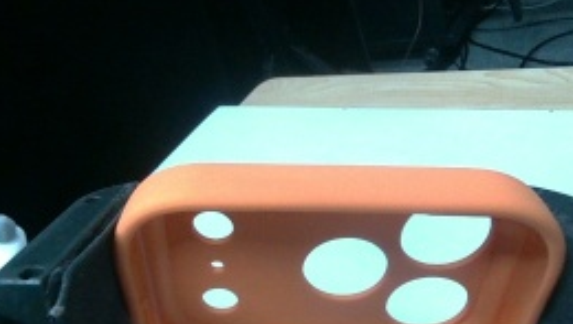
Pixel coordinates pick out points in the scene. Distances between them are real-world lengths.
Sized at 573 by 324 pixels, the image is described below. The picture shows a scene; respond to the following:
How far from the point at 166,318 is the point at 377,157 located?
1.173ft

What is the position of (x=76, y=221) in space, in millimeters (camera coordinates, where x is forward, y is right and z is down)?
(78, -35, 10)

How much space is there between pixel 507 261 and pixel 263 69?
63.79 inches

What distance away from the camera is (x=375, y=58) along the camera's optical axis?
5.860 ft

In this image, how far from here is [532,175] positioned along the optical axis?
34.8 centimetres

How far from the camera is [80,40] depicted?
1.103 m

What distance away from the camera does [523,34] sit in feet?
5.527

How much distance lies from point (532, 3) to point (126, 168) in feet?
5.123

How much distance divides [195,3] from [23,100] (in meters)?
0.621

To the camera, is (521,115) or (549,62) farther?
(549,62)

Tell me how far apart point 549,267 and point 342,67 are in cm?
161.7

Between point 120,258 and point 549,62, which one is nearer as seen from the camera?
point 120,258

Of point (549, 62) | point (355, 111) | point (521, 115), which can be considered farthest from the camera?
point (549, 62)

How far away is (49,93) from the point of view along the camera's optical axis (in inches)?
40.73

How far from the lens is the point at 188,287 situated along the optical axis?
0.090 meters

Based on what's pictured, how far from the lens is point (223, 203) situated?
2.90 inches

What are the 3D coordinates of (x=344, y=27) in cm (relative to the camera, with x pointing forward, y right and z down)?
(155.0, 18.4, -42.6)

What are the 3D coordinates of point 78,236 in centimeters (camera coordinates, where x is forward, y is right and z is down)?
(7.3, -3.2, 1.2)

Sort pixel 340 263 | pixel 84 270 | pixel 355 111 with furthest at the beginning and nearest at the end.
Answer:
pixel 355 111 → pixel 340 263 → pixel 84 270

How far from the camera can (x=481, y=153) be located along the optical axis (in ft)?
1.264

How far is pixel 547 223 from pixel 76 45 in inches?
46.26

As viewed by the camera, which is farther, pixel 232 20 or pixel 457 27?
pixel 457 27

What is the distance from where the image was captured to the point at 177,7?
4.477 ft
